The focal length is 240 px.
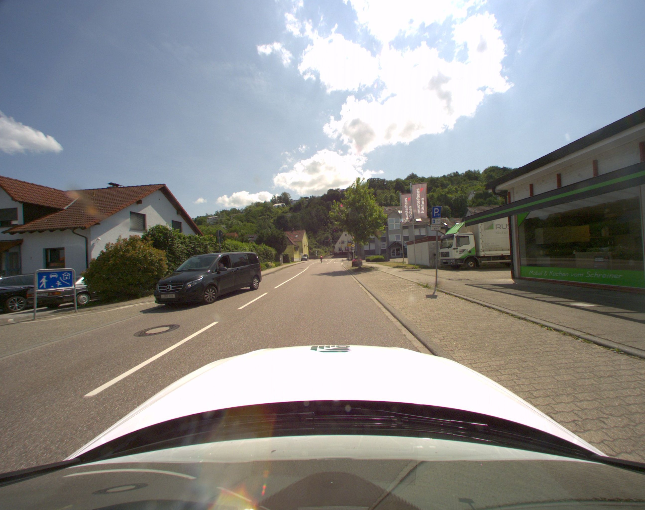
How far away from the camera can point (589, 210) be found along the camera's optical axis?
8858 millimetres

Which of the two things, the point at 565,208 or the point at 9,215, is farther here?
the point at 9,215

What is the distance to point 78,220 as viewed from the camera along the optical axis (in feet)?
48.9

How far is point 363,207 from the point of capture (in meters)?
22.9

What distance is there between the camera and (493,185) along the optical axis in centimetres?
1063

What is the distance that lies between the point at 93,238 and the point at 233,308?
14.1 m

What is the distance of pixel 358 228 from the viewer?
21267mm

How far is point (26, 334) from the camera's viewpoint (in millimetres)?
5963

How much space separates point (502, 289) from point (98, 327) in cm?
1153

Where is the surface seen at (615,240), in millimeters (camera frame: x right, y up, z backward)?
(11387, 522, -9514)

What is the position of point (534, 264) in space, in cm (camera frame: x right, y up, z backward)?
(883, -45, -1024)

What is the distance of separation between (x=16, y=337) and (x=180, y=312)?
3319 millimetres

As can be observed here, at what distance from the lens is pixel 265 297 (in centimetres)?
891

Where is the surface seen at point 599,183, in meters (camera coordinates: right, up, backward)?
(6.01, 1.51, -5.32)

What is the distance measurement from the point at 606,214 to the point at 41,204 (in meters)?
30.8

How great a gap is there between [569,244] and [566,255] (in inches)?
39.8

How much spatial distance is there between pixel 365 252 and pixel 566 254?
1797 inches

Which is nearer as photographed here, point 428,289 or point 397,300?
point 397,300

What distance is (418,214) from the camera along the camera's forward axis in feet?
67.5

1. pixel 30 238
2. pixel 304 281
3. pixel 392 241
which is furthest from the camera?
pixel 392 241

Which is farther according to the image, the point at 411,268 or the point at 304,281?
the point at 411,268

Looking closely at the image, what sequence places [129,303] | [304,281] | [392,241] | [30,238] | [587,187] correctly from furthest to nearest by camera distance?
[392,241]
[30,238]
[304,281]
[129,303]
[587,187]

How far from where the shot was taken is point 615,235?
952 centimetres
